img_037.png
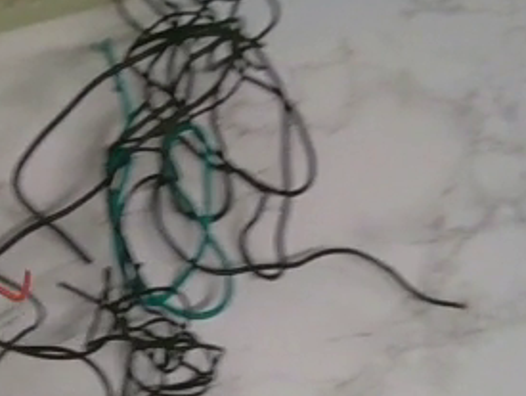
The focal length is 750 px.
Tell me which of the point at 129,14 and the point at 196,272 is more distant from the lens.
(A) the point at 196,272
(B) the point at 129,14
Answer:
B
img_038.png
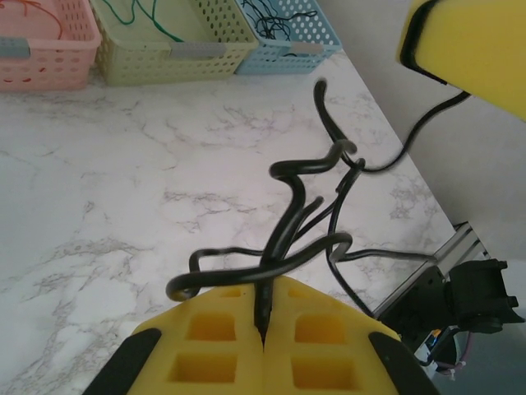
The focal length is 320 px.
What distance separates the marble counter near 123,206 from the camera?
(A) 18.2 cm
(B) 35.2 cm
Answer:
B
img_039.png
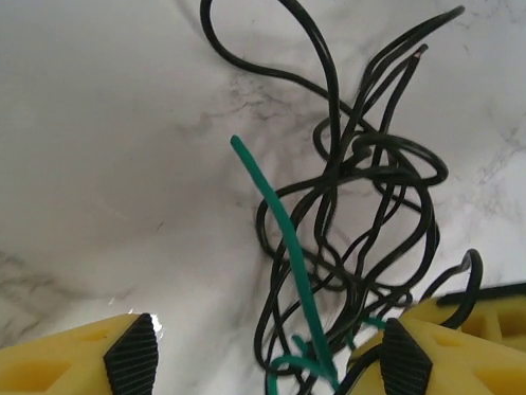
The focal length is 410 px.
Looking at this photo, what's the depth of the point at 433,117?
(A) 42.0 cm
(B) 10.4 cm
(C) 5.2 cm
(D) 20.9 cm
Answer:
D
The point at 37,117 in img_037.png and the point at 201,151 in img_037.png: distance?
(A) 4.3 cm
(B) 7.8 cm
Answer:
B
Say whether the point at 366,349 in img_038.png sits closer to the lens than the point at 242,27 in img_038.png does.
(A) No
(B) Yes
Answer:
B
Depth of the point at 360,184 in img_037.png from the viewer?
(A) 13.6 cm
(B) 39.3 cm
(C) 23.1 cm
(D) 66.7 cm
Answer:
B
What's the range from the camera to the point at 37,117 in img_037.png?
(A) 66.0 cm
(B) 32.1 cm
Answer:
B
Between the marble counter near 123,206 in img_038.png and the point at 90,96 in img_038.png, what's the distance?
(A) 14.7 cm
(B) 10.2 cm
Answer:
A
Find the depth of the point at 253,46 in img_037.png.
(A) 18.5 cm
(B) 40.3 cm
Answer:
B
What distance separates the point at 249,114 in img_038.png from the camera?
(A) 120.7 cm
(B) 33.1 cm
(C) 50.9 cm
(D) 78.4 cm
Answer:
C
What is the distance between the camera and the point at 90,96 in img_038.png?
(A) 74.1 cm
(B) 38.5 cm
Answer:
B
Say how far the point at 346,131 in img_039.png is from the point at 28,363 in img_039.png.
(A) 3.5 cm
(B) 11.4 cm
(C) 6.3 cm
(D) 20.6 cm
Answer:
B
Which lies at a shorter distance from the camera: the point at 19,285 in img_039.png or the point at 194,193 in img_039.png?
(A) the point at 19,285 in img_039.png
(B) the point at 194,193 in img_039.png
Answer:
A
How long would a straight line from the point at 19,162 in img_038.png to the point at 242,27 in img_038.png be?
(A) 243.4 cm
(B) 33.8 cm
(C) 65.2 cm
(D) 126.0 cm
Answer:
B
